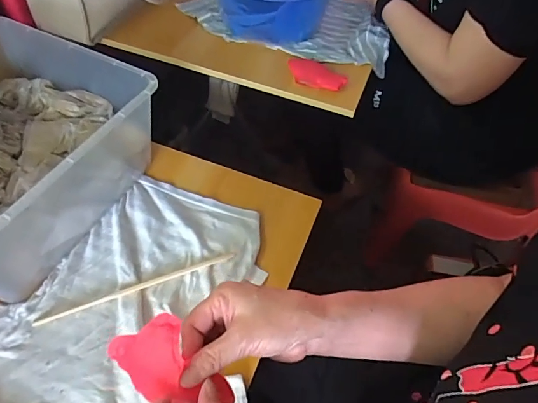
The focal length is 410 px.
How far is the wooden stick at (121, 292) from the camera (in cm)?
46.4
